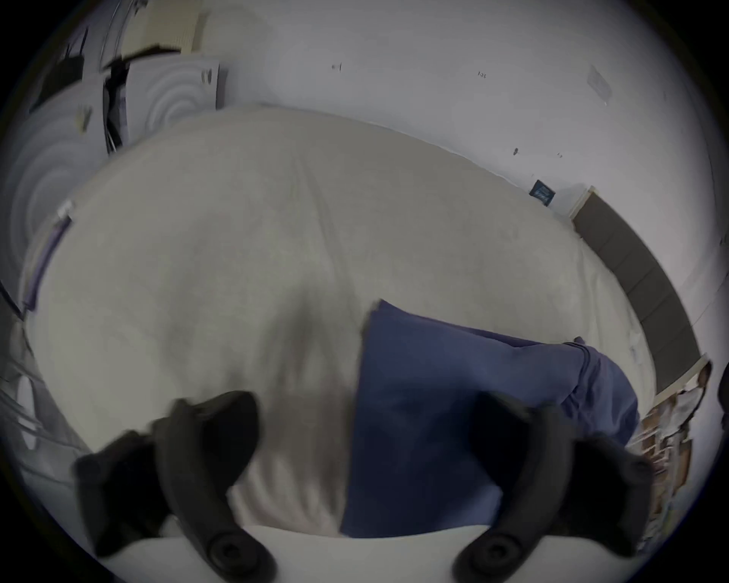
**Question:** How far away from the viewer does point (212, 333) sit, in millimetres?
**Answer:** 105 mm or so.

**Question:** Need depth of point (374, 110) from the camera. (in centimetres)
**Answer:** I'd say 78.6 cm.

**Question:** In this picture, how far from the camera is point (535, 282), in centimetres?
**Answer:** 25.1 cm from the camera.

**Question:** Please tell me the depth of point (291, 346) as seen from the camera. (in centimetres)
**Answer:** It's 11.6 cm away.

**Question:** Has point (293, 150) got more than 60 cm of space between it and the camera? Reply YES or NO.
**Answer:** NO.

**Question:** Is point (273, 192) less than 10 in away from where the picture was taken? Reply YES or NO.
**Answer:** YES.

